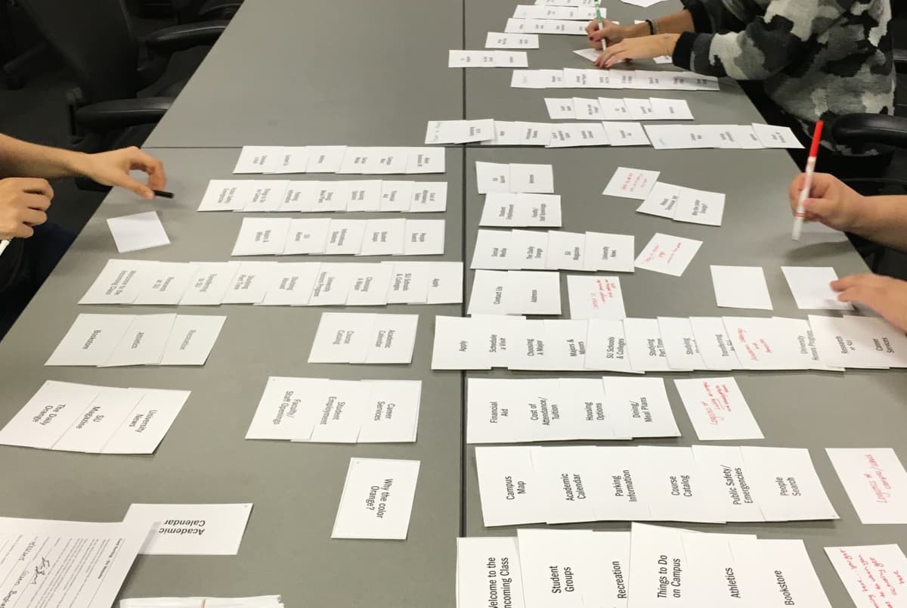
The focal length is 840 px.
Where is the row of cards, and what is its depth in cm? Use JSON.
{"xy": [275, 284], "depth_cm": 89.0}
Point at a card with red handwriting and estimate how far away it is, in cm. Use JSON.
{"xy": [717, 409], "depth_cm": 76.3}
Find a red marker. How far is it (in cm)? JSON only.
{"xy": [807, 181], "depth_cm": 92.7}
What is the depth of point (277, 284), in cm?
89.0
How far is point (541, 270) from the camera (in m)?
0.91
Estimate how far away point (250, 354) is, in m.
0.81
